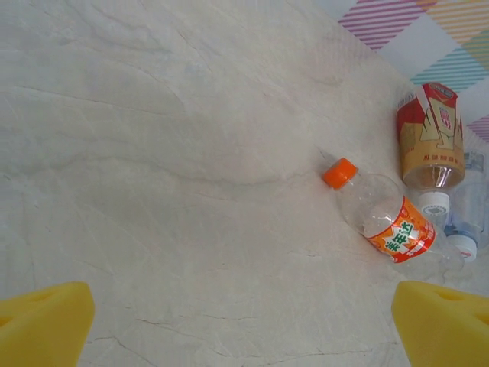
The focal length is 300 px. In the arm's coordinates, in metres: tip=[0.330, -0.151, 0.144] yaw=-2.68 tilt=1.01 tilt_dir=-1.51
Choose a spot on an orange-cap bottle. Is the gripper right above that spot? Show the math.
Orange-cap bottle: pixel (386, 225)
Going straight down, the gripper lands at: (138, 311)
Offset right in the picture ~ 0.206 m
Offset up in the picture ~ 0.076 m
Picture right, in the arm's axes = (cos(yaw), sin(yaw)) = (cos(-2.68), sin(-2.68)) = (-0.895, -0.445)
Picture up, in the arm's axes = (-sin(yaw), cos(yaw)) = (0.445, -0.895)
Move = offset right * picture right + offset up * picture up = 0.206 * (-0.895, -0.445) + 0.076 * (0.445, -0.895) = (-0.151, -0.160) m
Goal = tip + move = (0.330, -0.151) + (-0.151, -0.160) = (0.179, -0.311) m
Distance to move = sqrt((-0.151)**2 + (-0.160)**2) = 0.220 m
Lined up (within 0.02 m)? 0.220 >= 0.02, so no
